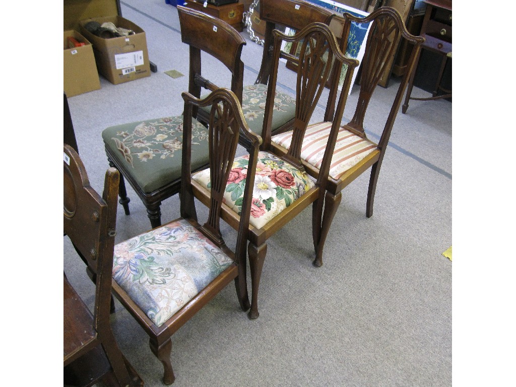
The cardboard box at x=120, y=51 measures 0.30 meters across.
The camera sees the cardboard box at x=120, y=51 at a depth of 2.80 meters.
